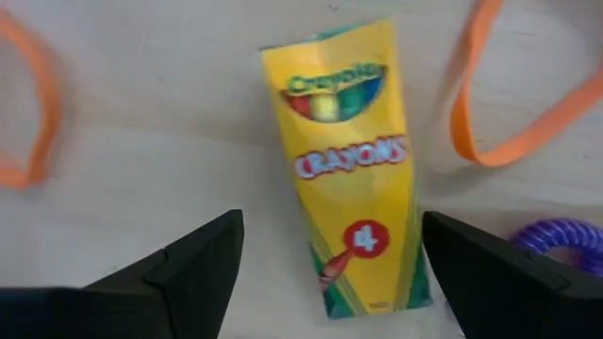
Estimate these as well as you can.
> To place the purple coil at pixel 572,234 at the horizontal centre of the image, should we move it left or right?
left
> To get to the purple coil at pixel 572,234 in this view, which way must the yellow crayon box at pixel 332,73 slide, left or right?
right
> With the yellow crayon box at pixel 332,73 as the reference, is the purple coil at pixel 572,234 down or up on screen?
down
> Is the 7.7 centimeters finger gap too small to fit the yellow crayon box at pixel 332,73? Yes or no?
No.
